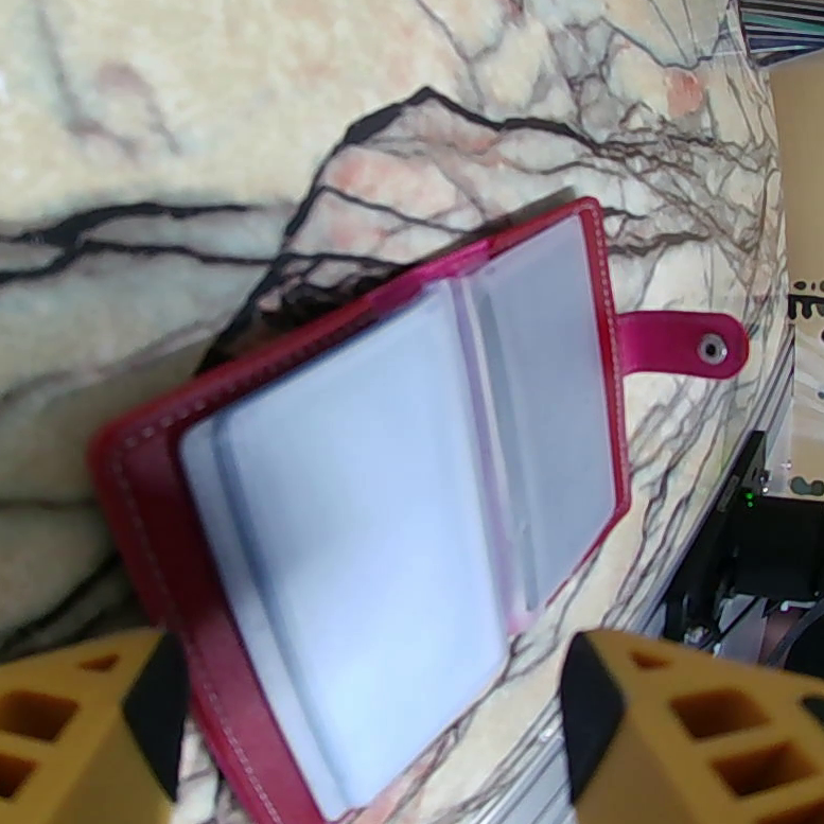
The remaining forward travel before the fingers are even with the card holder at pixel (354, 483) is 1.2 inches.
